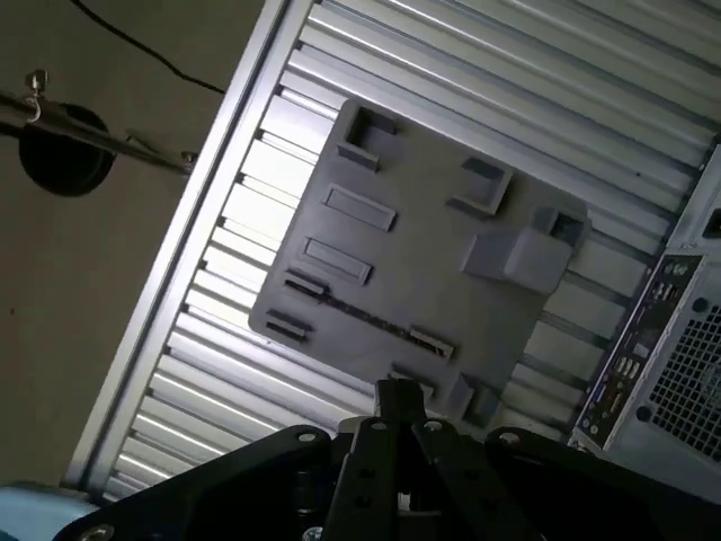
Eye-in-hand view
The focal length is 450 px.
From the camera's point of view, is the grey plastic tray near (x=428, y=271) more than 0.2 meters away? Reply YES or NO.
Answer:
YES
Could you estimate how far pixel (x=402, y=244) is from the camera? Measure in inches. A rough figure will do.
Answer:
The depth is 14 inches.
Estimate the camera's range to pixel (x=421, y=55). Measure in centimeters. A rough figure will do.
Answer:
36 centimeters or so.
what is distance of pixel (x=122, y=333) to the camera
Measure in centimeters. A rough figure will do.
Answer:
It's roughly 117 centimeters from the lens.
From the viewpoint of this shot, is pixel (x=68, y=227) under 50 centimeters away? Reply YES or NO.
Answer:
NO
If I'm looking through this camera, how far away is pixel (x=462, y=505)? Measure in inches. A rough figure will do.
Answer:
It's roughly 3 inches from the lens.
